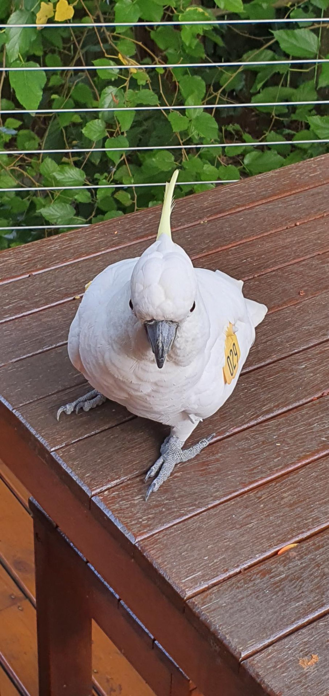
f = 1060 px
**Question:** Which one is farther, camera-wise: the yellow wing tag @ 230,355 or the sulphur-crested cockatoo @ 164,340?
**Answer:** That would be the yellow wing tag.

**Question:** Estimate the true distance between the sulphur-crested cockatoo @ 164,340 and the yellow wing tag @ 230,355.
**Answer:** About 0.21 m, straight-line.

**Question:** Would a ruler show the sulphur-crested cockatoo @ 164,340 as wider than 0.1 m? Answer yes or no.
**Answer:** Yes.

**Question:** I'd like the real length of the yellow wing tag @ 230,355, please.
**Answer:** My estimate is 0.08 m.

